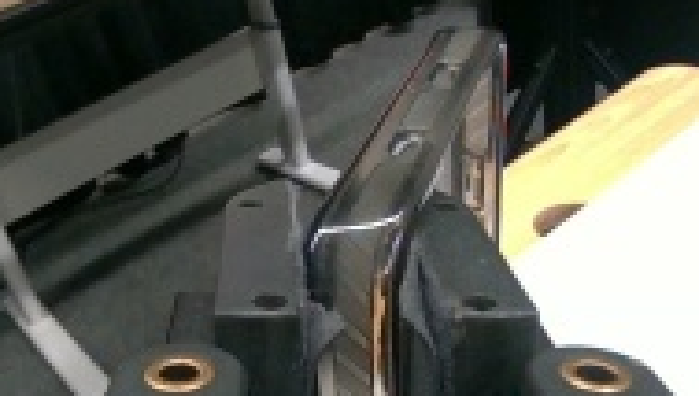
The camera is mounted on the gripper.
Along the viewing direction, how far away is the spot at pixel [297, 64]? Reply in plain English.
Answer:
Looks like 2.54 meters.
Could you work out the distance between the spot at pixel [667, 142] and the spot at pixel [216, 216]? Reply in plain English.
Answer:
Around 1.46 meters, point to point.
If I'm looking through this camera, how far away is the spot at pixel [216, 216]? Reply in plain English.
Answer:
Roughly 1.97 meters.
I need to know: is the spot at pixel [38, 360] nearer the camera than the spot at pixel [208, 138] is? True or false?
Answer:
true
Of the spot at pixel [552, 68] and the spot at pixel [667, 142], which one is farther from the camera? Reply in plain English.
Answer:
The spot at pixel [552, 68].
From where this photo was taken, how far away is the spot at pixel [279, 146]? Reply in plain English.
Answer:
I'd estimate 2.02 meters.
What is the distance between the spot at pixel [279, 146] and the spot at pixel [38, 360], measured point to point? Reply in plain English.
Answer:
Approximately 0.78 meters.
